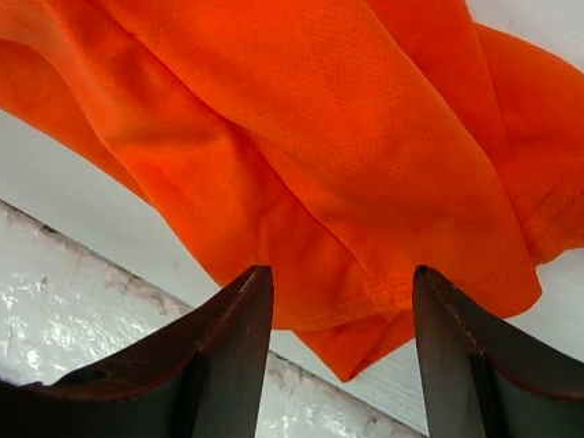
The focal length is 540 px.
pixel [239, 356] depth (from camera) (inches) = 4
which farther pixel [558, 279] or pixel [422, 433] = pixel [422, 433]
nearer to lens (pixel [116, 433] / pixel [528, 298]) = pixel [116, 433]
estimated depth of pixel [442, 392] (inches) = 4
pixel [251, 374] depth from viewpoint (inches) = 5
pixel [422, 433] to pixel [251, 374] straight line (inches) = 6
